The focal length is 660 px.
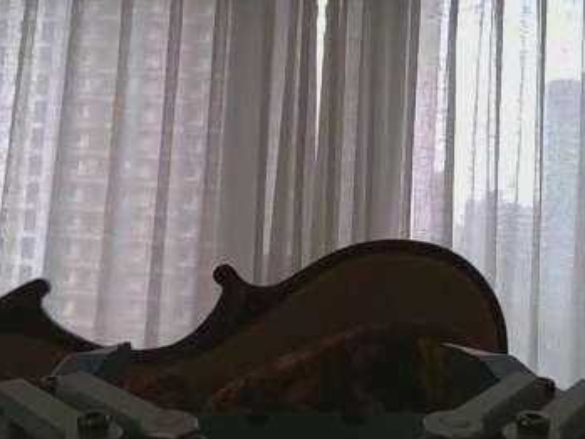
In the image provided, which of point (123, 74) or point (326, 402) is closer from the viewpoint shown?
point (326, 402)

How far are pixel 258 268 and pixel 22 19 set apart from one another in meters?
1.32

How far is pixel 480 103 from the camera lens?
2.47m

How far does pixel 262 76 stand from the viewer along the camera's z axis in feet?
8.07

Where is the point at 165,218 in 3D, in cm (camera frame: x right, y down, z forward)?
(-47.3, -0.4, 241.6)

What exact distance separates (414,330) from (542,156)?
3.876ft

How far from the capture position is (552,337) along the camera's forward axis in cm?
240.6

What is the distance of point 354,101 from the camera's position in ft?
8.12

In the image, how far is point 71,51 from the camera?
8.036 ft

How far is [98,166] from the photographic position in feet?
7.95

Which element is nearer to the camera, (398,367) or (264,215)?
(398,367)

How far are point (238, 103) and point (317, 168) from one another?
384 millimetres

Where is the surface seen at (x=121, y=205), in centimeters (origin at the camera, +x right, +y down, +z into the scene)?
(-63.7, -5.4, 241.6)

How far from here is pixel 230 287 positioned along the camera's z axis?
6.038ft

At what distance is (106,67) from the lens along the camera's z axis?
96.39 inches

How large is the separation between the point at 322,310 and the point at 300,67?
106.6 centimetres

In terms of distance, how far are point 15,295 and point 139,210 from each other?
66.2 cm

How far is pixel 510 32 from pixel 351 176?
81.2 cm

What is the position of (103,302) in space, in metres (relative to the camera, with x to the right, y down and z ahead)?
(-0.698, 0.305, 2.391)

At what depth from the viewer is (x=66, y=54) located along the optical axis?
2449 millimetres
